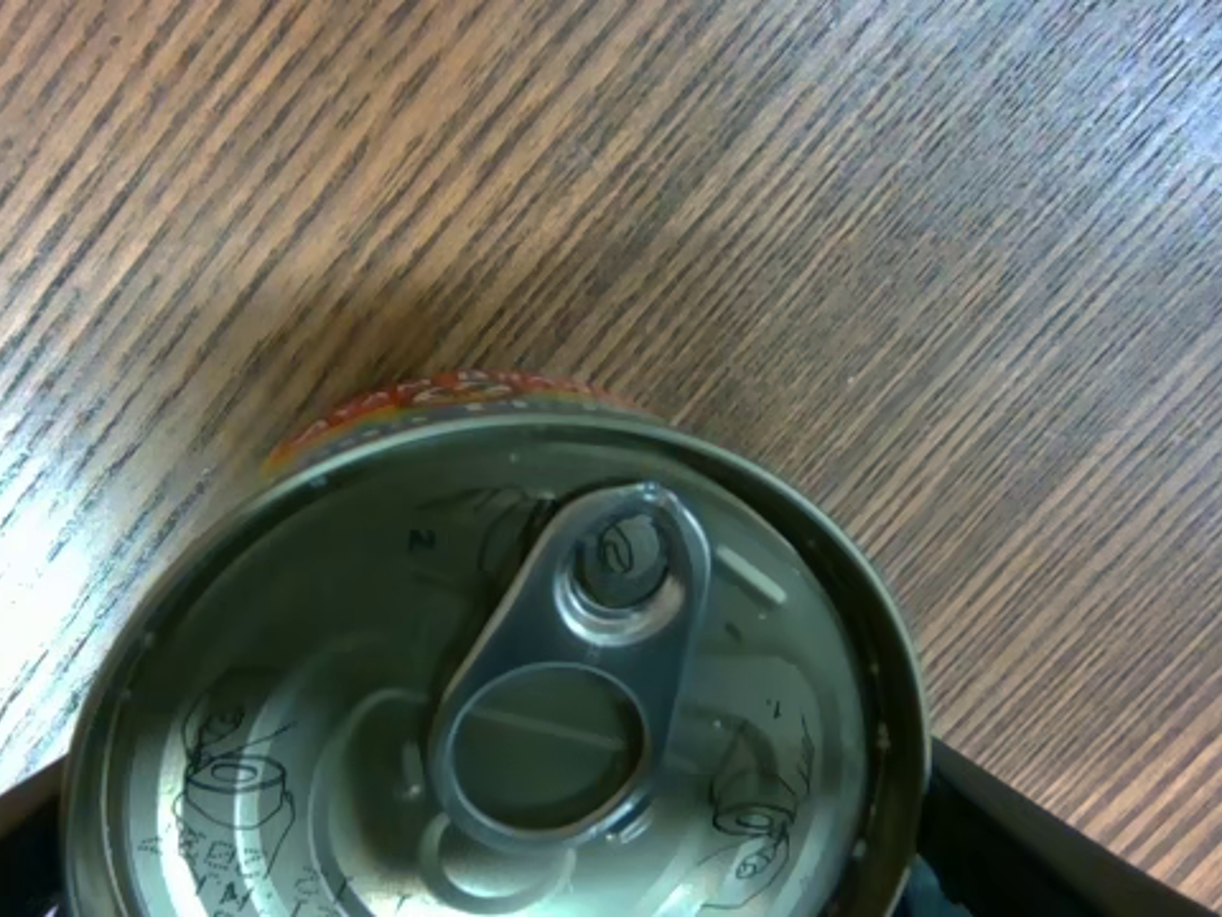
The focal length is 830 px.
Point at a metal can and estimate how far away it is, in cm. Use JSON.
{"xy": [510, 683], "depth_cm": 7.3}
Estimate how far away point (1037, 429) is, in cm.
10.7
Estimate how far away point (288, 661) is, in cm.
7.0
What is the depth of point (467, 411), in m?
0.071
